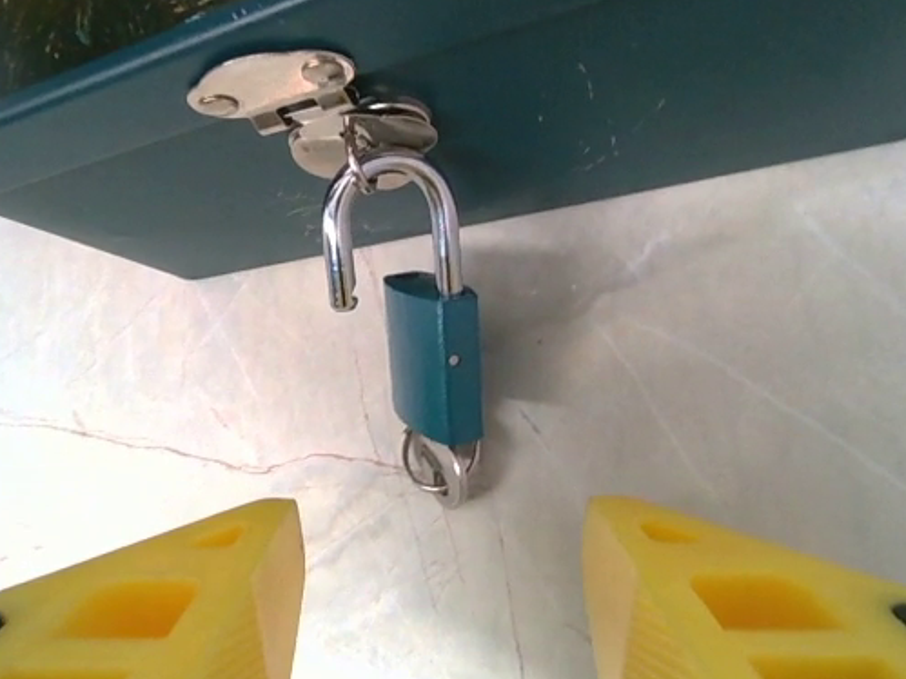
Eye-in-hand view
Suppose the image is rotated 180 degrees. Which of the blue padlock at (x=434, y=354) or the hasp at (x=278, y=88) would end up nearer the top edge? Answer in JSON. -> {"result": "the blue padlock"}
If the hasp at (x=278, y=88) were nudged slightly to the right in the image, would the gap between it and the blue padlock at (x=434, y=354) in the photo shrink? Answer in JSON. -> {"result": "yes"}
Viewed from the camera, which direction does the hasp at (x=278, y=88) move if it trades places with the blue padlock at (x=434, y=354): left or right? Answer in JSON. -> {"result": "right"}
